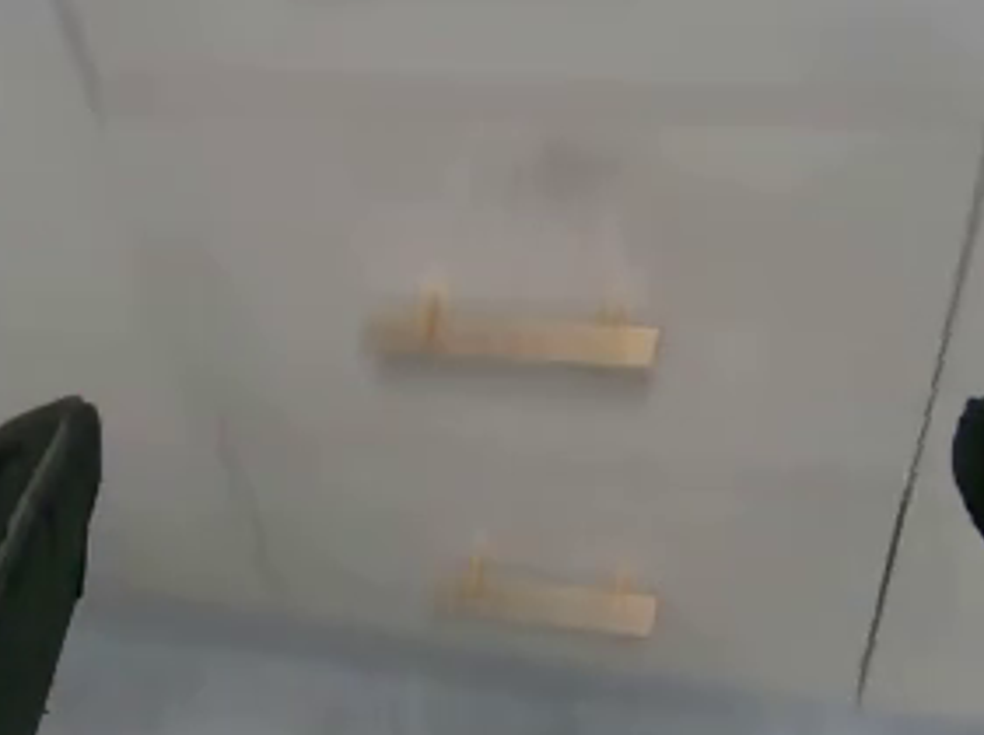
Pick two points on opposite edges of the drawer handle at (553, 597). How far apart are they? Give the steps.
Actual size ≈ 12.9 cm
Endpoints: (451, 584), (656, 611)
Size in pixels = √((656 − 451)² + (611 − 584)²) = 207 px
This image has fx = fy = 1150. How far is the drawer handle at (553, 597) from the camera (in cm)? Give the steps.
Depth = focal length × actual size / size in pixels = 1150 × 12.9 / 207 = 71.7 cm
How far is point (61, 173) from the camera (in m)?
0.57
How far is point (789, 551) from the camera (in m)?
0.63
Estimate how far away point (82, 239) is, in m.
0.60
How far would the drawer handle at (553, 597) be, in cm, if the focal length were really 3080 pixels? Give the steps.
Depth = focal length × actual size / size in pixels = 3080 × 12.9 / 207 = 191.9 cm
